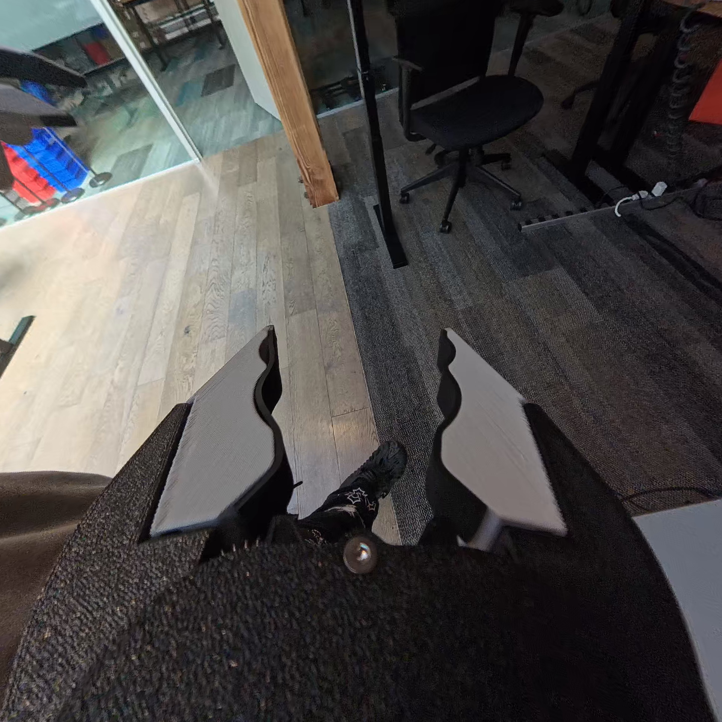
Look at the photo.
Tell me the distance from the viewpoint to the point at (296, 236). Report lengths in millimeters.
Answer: about 1904 mm
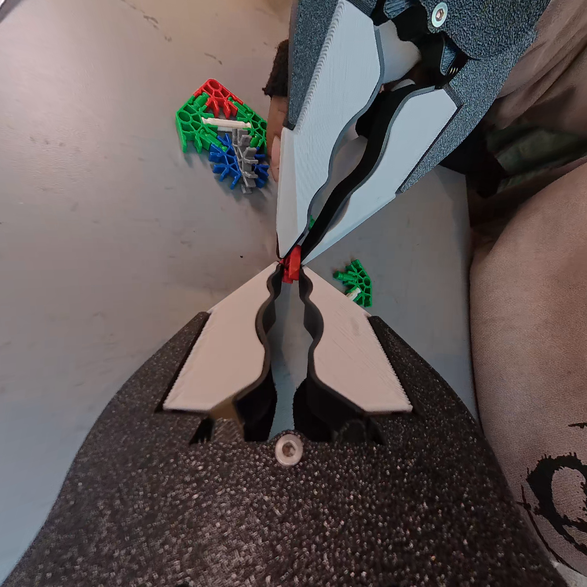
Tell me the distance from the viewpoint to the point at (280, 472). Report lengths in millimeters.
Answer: about 49 mm
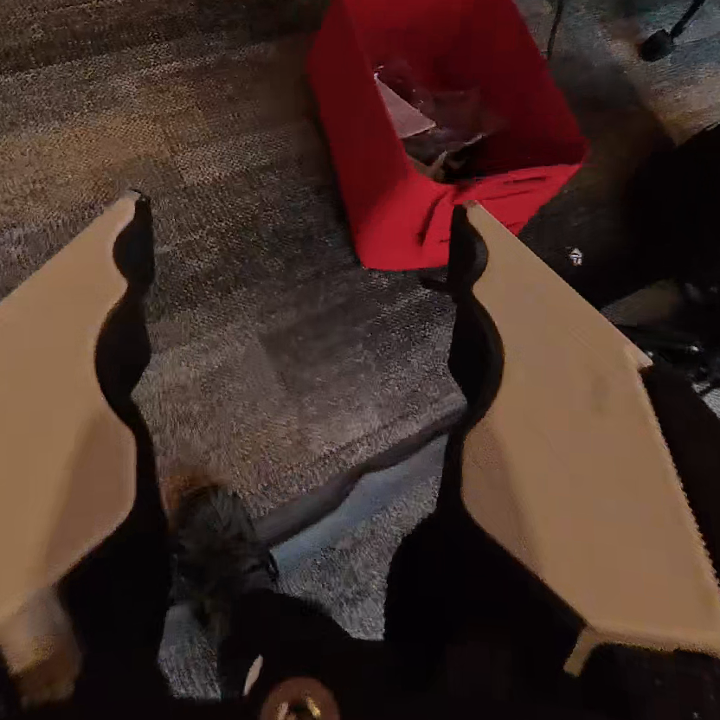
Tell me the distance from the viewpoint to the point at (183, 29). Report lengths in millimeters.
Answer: about 1236 mm
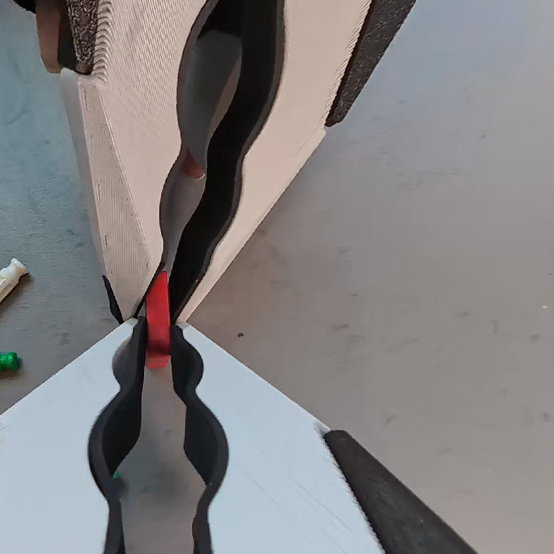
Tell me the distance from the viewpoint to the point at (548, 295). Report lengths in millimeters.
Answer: about 195 mm
